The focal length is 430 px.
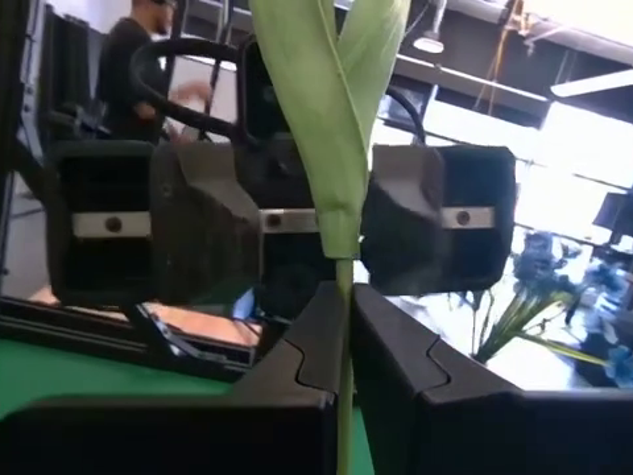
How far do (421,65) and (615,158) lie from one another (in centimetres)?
223.2

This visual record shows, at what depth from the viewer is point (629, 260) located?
3.53 metres

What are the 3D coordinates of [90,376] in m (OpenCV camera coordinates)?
(-0.251, 0.154, 0.472)

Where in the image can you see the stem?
(346, 356)

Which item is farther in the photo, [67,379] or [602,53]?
[602,53]

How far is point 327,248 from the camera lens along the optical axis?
0.10 meters

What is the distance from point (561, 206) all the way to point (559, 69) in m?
1.42

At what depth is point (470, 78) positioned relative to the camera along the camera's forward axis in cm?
453.0

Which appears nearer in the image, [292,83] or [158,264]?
[292,83]

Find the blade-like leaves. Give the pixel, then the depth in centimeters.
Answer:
(329, 119), 9.9 centimeters

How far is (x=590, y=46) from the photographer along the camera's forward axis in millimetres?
4216

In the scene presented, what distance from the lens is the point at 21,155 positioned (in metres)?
0.46

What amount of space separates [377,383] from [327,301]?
21mm

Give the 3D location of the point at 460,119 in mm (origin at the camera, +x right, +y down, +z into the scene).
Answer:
(1558, -1275, 4614)

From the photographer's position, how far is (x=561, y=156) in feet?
14.77

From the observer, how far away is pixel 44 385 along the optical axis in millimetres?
436

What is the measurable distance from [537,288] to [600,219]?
157.85 inches

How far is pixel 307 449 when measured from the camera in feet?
0.11

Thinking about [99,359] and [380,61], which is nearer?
[380,61]
